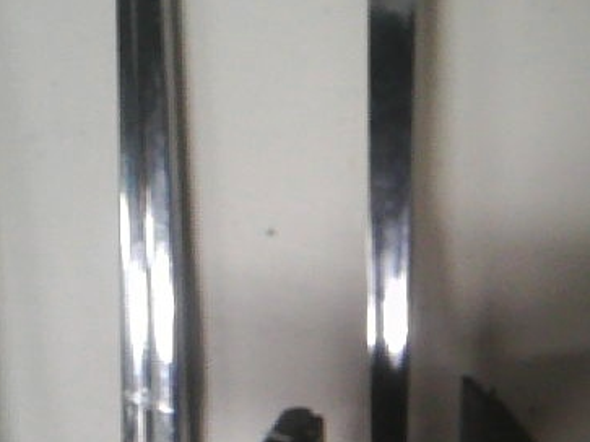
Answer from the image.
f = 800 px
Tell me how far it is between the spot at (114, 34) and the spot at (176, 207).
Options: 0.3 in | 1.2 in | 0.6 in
1.2 in

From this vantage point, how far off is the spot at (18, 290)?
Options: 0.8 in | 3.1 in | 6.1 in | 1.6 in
6.1 in

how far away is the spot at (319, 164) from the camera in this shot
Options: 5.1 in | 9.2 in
5.1 in

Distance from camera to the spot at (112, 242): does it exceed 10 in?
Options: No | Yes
No

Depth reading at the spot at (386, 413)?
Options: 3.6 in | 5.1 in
5.1 in

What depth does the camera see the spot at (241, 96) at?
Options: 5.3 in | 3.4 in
5.3 in

